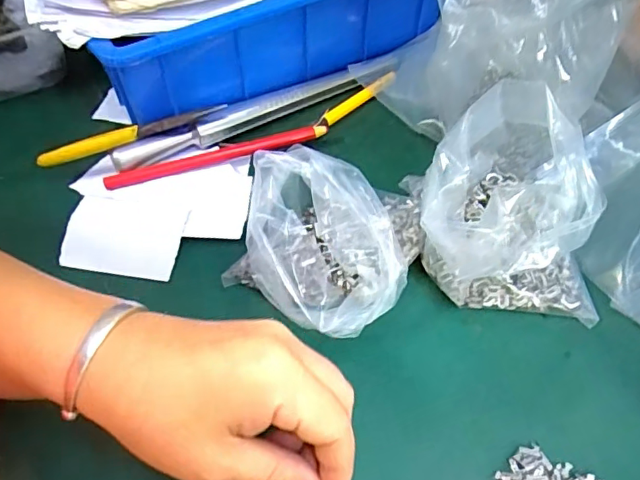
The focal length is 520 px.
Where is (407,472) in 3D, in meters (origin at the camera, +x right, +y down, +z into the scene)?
(0.044, 0.116, 0.262)

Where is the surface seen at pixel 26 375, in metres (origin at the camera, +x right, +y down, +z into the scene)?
(-0.115, 0.053, 0.205)

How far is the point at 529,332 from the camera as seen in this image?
12.01 inches

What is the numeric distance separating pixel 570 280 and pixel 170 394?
23.9 centimetres

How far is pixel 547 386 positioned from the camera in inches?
11.37

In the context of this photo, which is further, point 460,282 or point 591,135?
point 591,135

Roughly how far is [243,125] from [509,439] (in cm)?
27.1

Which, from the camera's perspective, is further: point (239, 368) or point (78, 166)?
point (78, 166)

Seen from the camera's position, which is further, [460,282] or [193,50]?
[193,50]

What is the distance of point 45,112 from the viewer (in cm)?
41.2

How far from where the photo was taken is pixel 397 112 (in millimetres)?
413

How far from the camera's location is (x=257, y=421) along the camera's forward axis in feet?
0.672

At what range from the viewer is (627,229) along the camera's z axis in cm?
32.4

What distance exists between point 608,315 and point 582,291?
0.020 metres

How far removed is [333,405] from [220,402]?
48mm

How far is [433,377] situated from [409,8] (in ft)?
0.971

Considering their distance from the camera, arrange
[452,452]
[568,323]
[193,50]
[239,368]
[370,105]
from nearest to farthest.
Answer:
[239,368] → [452,452] → [568,323] → [193,50] → [370,105]

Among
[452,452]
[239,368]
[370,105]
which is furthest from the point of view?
[370,105]

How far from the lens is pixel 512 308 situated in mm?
309

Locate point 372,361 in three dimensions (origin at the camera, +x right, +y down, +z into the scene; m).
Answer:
(0.029, 0.067, 0.290)

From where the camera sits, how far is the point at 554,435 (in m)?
0.271

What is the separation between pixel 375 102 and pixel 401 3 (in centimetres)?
8.1

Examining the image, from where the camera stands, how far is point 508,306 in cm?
30.9
